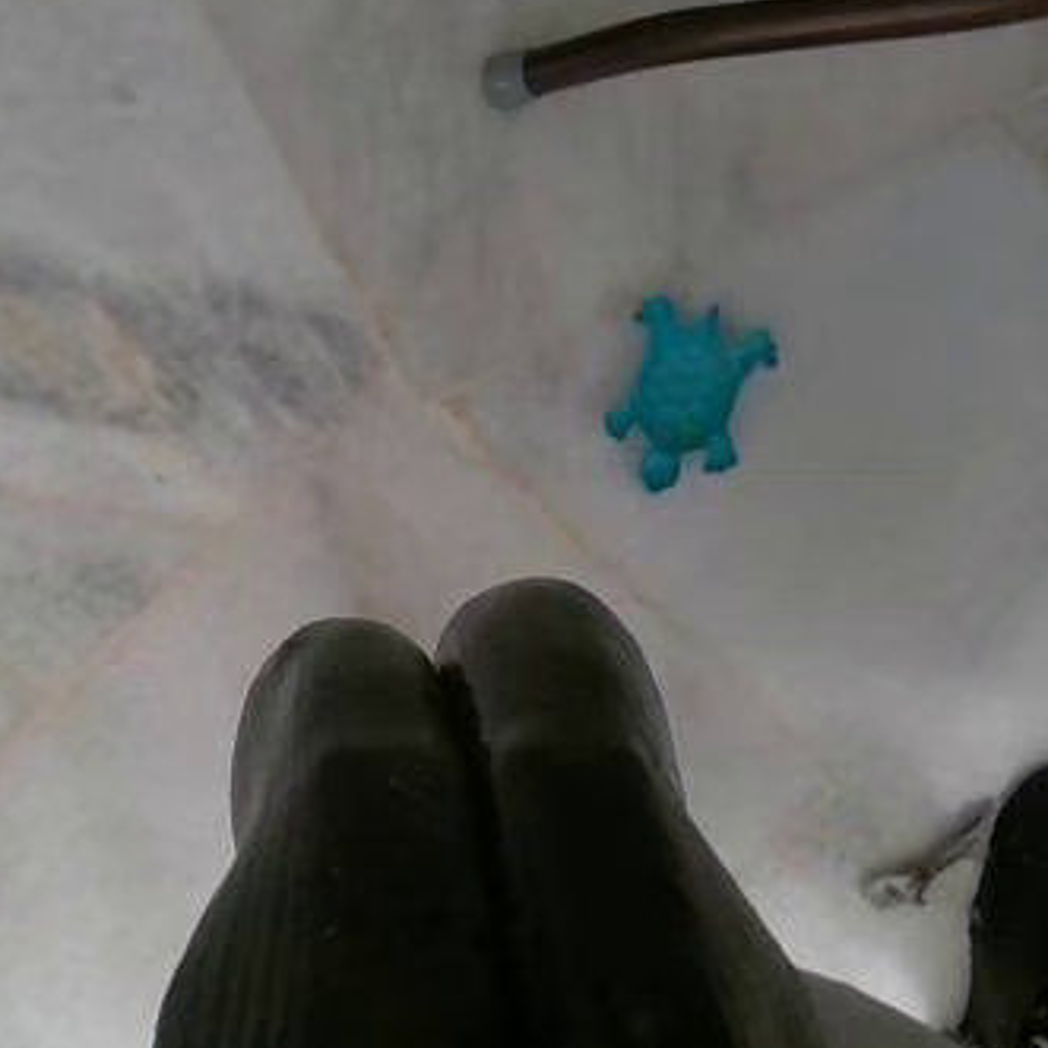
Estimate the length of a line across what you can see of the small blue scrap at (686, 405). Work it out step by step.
Physical span ≈ 9.0 cm
Edges: (662, 489), (715, 310)
Span in pixels = √((715 − 662)² + (489 − 310)²) = 187 px
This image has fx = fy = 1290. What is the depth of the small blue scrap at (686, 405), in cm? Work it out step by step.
Depth = focal length × physical span / span in pixels = 1290 × 9.0 / 187 = 62.1 cm
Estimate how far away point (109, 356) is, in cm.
65.0
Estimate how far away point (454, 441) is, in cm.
63.8
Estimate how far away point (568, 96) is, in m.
0.635
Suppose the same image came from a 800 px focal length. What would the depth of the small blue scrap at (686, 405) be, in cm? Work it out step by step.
Depth = focal length × physical span / span in pixels = 800 × 9.0 / 187 = 38.5 cm
